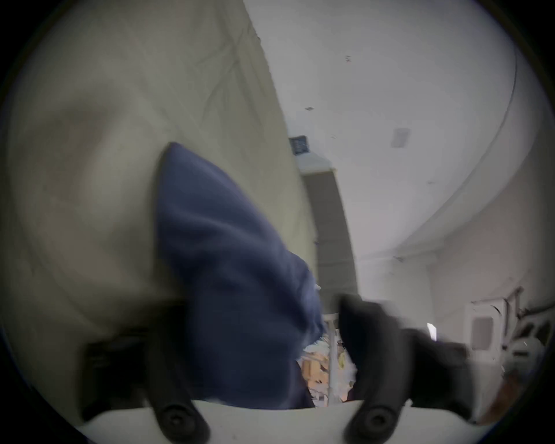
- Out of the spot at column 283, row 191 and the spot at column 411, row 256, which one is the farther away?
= spot at column 411, row 256
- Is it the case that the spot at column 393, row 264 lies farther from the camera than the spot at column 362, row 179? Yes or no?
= Yes
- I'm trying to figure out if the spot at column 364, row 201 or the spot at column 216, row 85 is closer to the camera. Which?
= spot at column 216, row 85
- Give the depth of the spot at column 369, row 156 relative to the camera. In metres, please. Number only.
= 1.32
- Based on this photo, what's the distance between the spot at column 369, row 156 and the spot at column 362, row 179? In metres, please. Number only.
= 0.35
